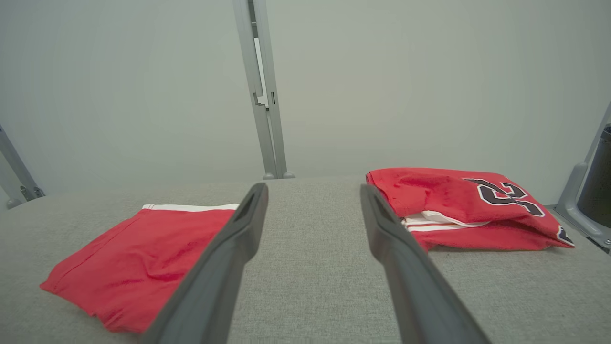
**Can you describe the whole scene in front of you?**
Two red pieces of fabric lie on a grey surface, one on the left and one on the right, with your two gripper fingers between them. Behind them is a plain pale wall or panel with a grey metal post in front of it.

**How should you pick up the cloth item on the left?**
Pinch a fold and lift gently.

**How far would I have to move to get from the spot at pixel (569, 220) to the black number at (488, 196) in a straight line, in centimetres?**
72.9 centimetres

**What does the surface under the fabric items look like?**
Grey with a fine speckled texture.

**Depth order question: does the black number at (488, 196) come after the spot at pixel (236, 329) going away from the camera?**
yes

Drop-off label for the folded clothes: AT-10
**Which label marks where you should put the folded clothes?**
The folded clothes go to the spot labelled AT-10.

